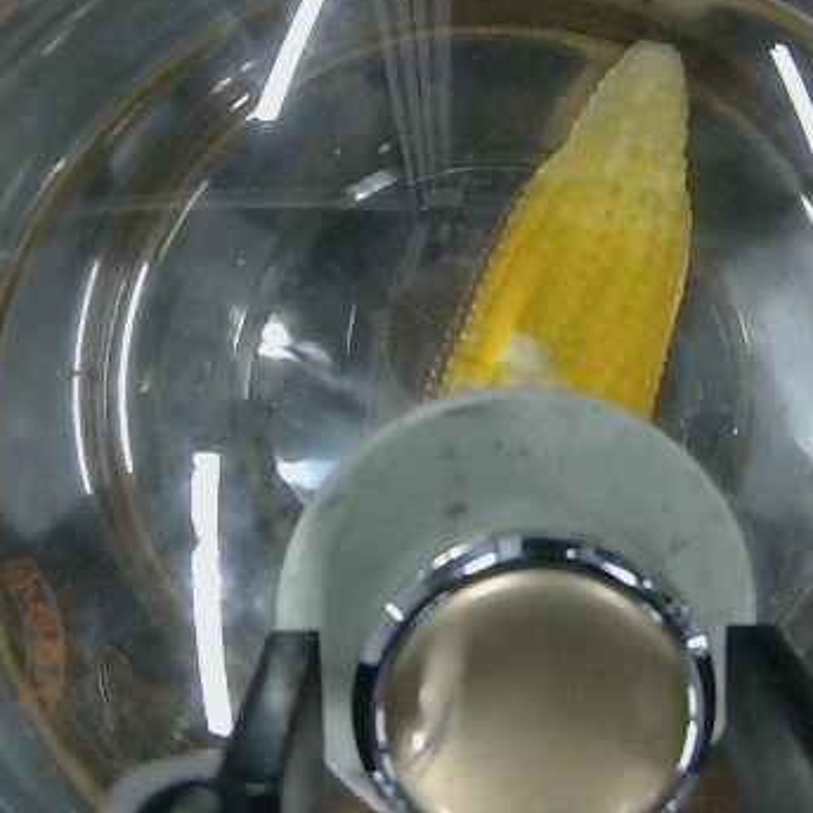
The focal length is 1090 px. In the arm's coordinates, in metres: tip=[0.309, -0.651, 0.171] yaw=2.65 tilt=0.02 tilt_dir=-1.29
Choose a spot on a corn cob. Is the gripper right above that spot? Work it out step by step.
Corn cob: pixel (580, 291)
Going straight down, the gripper lands at: (523, 689)
Gap right in the picture ≈ 0.016 m
Gap up in the picture ≈ 0.052 m
Picture right, in the arm's axes = (cos(yaw), sin(yaw)) = (cos(2.65), sin(2.65)) = (-0.882, 0.472)
Picture up, in the arm's axes = (-sin(yaw), cos(yaw)) = (-0.472, -0.882)
Move = gap right · picture right + gap up · picture up = 0.016 · (-0.882, 0.472) + 0.052 · (-0.472, -0.882) = (-0.039, -0.038) m
New position = tip + move = (0.309, -0.651) + (-0.039, -0.038) = (0.270, -0.689) m
Length of the move = √((-0.039)² + (-0.038)²) = 0.054 m
Lined up (within 0.02 m)? 0.054 ≥ 0.02, so no
